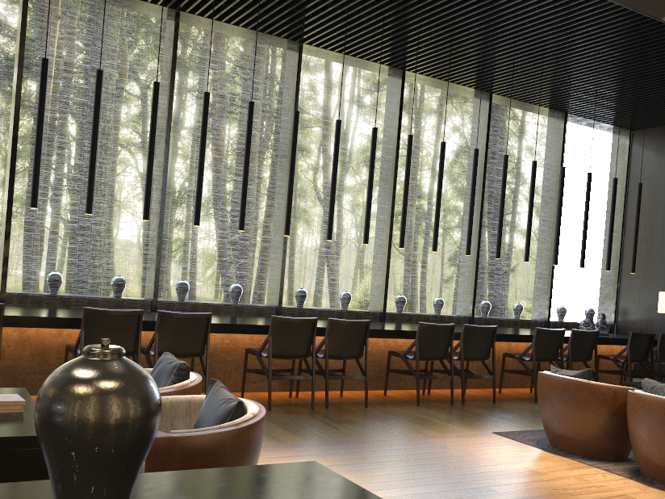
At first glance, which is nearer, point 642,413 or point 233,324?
point 642,413

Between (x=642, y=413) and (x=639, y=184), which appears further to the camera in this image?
(x=639, y=184)

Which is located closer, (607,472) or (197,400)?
(197,400)

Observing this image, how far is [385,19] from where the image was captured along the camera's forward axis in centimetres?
763

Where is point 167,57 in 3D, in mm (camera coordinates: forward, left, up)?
(8007, 1817, 2107)

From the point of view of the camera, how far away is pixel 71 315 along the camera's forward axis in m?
6.11

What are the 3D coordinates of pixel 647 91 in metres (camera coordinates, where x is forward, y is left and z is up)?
(9.42, -4.14, 2.07)

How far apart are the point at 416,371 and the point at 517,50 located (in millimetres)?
3880

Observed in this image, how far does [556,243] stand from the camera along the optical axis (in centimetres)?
913

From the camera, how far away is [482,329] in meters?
7.41

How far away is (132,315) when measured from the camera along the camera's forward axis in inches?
224

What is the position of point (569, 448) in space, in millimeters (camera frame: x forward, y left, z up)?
(5388, -1817, -1526)

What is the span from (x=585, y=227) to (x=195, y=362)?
5.50 metres

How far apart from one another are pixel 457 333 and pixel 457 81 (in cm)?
364

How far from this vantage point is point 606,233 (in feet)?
37.4

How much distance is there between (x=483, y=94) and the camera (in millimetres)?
10131

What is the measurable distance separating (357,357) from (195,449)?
4103 mm

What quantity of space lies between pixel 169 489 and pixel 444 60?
7.60 metres

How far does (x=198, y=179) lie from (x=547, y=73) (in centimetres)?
473

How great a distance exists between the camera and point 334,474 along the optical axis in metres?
2.50

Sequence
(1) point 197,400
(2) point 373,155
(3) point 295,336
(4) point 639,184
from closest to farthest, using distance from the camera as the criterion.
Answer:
(1) point 197,400 < (3) point 295,336 < (2) point 373,155 < (4) point 639,184

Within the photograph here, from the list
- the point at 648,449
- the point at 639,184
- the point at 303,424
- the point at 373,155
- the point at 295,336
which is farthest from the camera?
the point at 639,184

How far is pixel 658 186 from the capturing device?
434 inches
